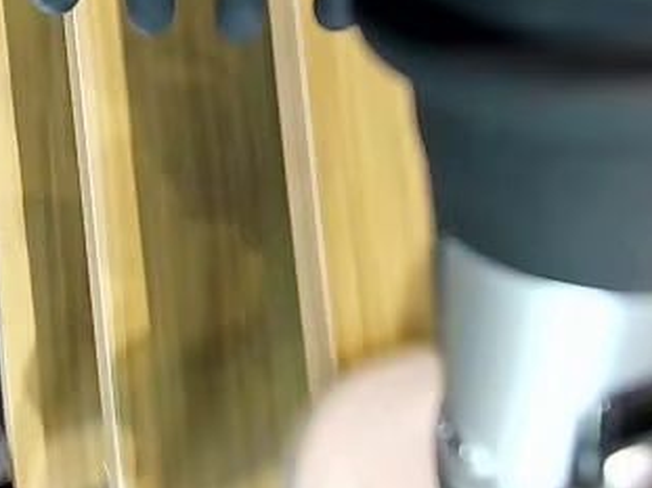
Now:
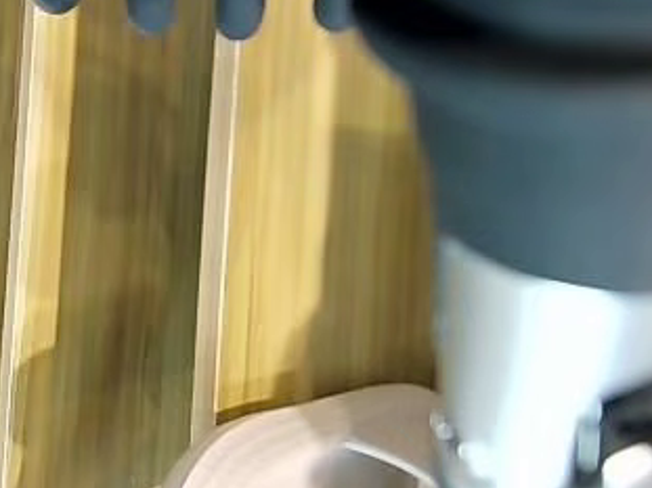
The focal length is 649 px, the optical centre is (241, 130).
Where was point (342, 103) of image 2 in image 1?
hidden
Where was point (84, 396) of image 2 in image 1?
[183, 374]
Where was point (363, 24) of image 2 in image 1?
on the gripper
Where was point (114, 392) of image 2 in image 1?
[212, 367]
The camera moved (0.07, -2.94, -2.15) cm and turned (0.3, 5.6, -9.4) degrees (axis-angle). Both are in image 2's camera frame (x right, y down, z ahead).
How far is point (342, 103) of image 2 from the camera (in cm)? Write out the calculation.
In image 1: hidden, so can't triangulate
Estimated depth: about 34.1 cm
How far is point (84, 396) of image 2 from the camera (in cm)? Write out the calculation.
In image 1: (183, 374)
Lens distortion: small
Without the rotation = (183, 374) rotated by (-0.3, -5.6, 9.4) degrees = (78, 364)
Parallax in y = 364 - 396 = -32 px
Pixels from centre = 364 - 130 = 234 px
Depth = (focal length * move down - pixels from centre * move ahead) / parallax = (649 * (-2.94) - 234 * (-2.15)) / (-32) = (-1908.06 - (-503.1)) / (-32) = -1404.96 / (-32) = 43.9 cm
